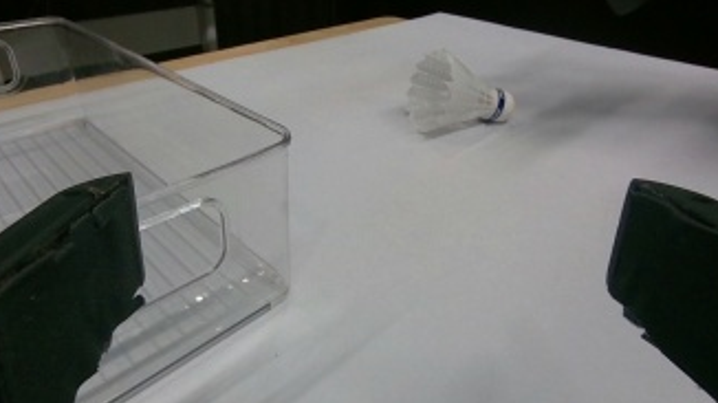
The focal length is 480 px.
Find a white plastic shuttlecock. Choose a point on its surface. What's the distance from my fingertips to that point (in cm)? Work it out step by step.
Where the fingertips would meet: pixel (371, 208), depth ≈ 11.4 cm
White plastic shuttlecock: pixel (452, 97), depth ≈ 34.9 cm
Ahead = object depth - fingertip depth = 34.9 - 11.4 = 23.5 cm
Right of the fingertips ≈ 7.9 cm
Down from the fingertips ≈ -6.5 cm
Straight-line distance = √(ahead² + right² + down²) = √(23.5² + 7.9² + (-6.5)²) = 25.6 cm
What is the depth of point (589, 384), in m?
0.179
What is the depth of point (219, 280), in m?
0.177
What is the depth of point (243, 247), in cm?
17.6
